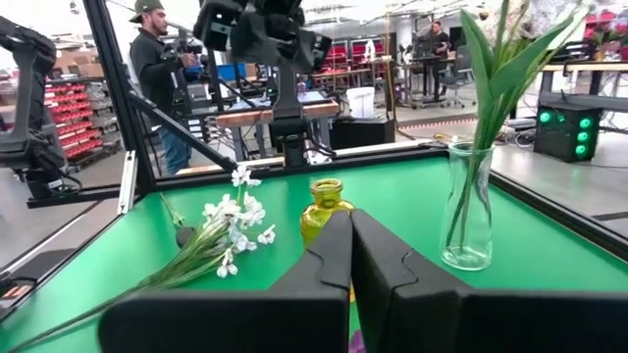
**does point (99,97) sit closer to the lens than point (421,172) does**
no

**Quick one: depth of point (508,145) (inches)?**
The depth is 148.5 in.

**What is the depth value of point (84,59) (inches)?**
It's roughly 159.9 in from the lens.

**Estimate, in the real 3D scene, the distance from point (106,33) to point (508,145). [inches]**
They're about 164.9 in apart.

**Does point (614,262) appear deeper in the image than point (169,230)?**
no

